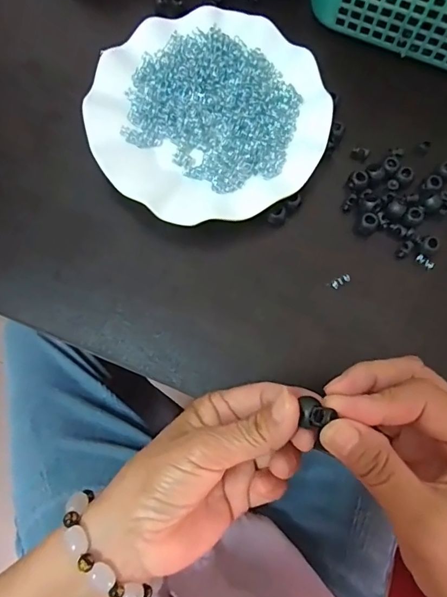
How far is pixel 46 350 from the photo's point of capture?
0.528m

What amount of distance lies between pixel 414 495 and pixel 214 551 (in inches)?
8.87

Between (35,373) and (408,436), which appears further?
(35,373)

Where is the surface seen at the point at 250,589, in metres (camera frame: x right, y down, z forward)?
(0.021, 0.222, 0.333)

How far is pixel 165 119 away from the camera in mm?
344

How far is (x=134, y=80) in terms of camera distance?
34.6 cm

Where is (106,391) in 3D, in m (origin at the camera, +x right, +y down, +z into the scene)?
(-0.141, 0.112, 0.527)

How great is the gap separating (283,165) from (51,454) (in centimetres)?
37.9

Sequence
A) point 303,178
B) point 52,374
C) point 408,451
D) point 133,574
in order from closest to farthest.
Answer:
point 133,574 < point 408,451 < point 303,178 < point 52,374

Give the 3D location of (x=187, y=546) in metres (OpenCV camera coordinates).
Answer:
(-0.019, 0.130, 0.230)

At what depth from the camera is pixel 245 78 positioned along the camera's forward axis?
1.132 ft

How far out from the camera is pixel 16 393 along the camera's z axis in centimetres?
51.8

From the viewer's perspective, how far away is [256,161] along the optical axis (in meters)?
0.332

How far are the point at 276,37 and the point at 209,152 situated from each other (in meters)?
0.114

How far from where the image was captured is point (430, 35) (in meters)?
0.336

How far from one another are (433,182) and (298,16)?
19.6cm

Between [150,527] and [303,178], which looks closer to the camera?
[150,527]

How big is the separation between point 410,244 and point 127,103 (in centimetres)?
24.5

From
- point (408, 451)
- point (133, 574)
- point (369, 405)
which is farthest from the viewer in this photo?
point (408, 451)

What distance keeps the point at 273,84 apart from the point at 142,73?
0.347 ft

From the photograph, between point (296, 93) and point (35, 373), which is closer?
point (296, 93)

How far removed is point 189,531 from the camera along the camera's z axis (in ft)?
0.760

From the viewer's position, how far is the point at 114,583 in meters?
0.215
